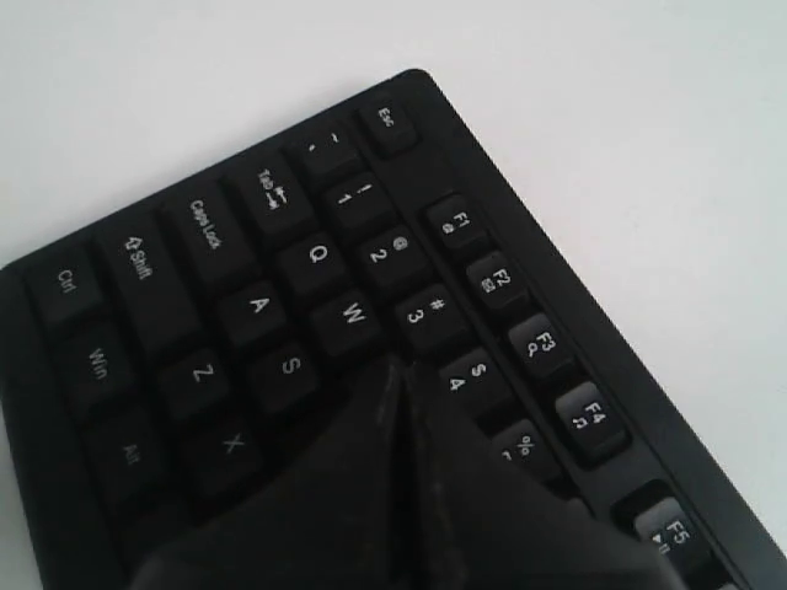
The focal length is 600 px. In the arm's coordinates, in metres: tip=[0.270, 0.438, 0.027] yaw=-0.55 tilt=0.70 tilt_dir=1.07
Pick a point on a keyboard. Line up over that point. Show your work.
Keyboard: at (185, 337)
Going straight down, the gripper lands at: (401, 454)
Gap right in the picture ≈ -0.054 m
Gap up in the picture ≈ 0.025 m
Picture right, in the arm's axes = (cos(yaw), sin(yaw)) = (cos(-0.55), sin(-0.55)) = (0.853, -0.523)
Picture up, in the arm's axes = (-sin(yaw), cos(yaw)) = (0.523, 0.853)
Move = gap right * picture right + gap up * picture up = -0.054 * (0.853, -0.523) + 0.025 * (0.523, 0.853) = (-0.033, 0.050) m
New position = tip + move = (0.270, 0.438) + (-0.033, 0.050) = (0.237, 0.488) m
Length of the move = sqrt((-0.033)^2 + 0.050^2) = 0.060 m
Lined up before the move (within 0.02 m)? 0.060 >= 0.02, so no
